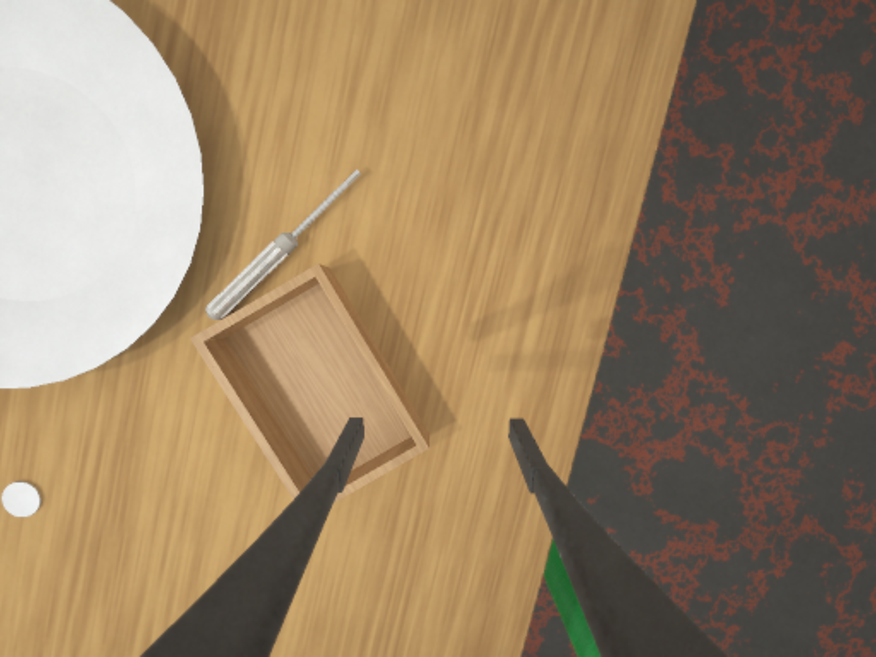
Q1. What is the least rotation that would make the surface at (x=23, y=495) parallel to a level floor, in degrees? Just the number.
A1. 0

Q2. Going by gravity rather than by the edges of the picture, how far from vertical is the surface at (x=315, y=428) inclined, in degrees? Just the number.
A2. 90

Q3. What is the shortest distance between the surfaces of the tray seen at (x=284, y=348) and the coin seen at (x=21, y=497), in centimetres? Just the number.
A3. 15

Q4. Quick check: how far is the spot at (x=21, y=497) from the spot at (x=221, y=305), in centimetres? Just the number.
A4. 18

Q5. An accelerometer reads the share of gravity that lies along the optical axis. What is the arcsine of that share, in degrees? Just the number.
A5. 86

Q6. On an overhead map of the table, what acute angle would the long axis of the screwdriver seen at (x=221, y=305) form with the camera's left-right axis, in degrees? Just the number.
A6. 44

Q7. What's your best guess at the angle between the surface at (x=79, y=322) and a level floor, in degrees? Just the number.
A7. 18

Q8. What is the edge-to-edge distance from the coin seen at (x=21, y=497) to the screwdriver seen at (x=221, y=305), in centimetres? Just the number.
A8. 16

